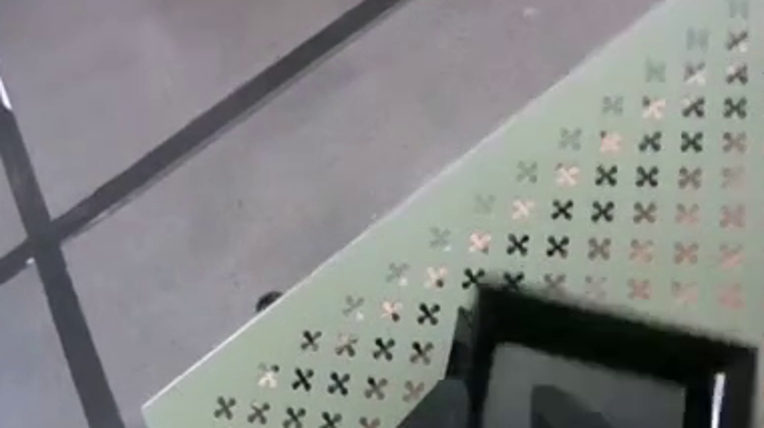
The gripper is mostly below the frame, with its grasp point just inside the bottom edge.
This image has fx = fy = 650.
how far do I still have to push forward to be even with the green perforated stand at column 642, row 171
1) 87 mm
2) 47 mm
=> 1)
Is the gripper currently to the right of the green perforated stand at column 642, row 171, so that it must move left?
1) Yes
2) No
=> 2)
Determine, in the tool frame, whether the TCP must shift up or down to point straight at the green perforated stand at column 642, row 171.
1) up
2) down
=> 1)
